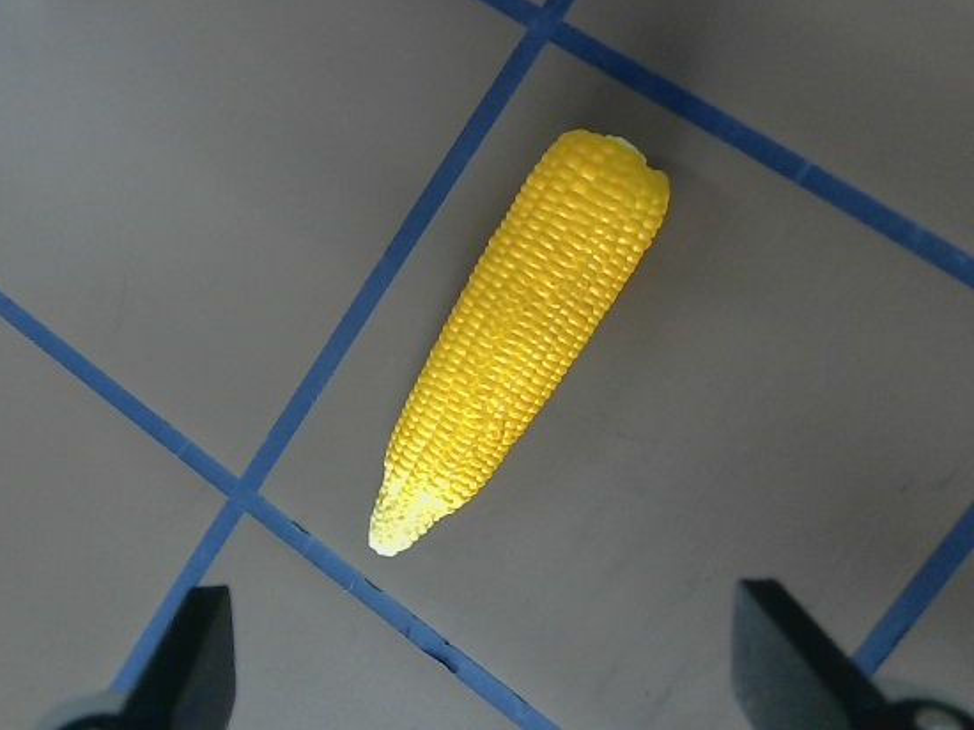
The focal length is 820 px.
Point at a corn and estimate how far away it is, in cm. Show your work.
Location: (571, 241)
Opposite edges: (376, 550), (629, 145)
Size in pixels = sqrt((629 - 376)**2 + (550 - 145)**2) = 478 px
Physical size ~ 18.1 cm
Depth = focal length * physical size / size in pixels = 820 * 18.1 / 478 = 31.1 cm
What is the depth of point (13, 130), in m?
0.388
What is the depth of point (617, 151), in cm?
28.6
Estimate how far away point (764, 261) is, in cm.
31.5
